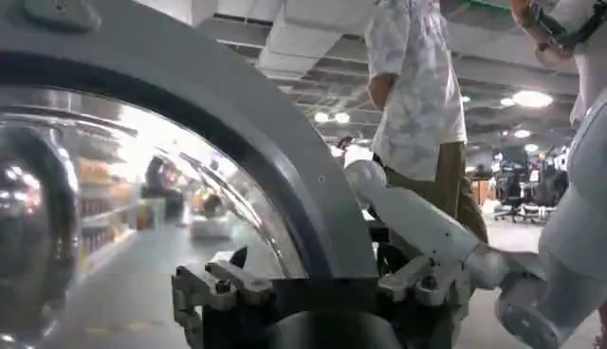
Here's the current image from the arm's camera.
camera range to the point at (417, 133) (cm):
113.5
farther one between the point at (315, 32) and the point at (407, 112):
point at (315, 32)
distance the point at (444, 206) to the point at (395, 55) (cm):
57.3
